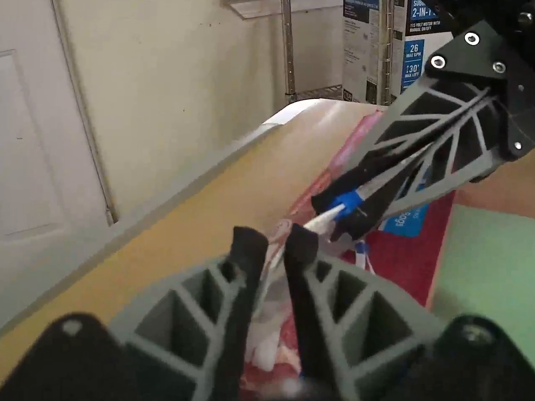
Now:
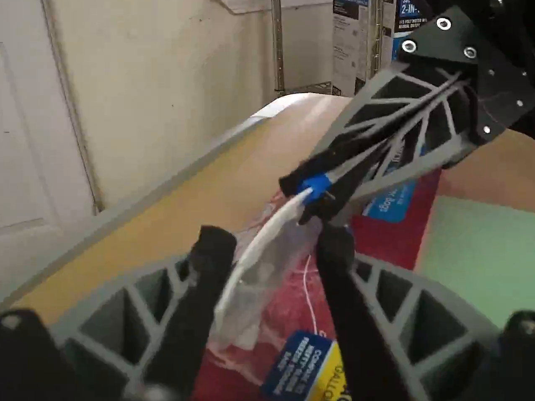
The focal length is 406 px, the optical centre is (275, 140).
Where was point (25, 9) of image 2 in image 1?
[37, 16]
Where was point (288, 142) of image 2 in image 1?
[301, 148]
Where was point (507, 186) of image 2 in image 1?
[522, 194]
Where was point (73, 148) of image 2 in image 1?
[86, 153]
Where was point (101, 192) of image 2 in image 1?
[113, 196]
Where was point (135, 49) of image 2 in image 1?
[146, 55]
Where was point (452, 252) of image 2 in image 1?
[467, 262]
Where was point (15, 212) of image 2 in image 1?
[29, 217]
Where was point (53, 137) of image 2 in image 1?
[66, 143]
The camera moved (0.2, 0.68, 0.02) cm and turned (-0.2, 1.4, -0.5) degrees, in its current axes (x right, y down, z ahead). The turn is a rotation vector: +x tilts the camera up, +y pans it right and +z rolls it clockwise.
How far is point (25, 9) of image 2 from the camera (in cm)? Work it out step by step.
Match in image 1: (37, 16)
Lens distortion: too large to triangulate
Depth by eye ≈ 89.2 cm
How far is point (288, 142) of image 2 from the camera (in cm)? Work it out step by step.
Match in image 1: (301, 148)
Lens distortion: small
Corrected for the turn = (301, 148) rotated by (0.2, -1.4, 0.5) degrees = (291, 147)
Shift in y = 147 - 142 = 5 px, too small to triangulate
Depth by eye ≈ 42.9 cm
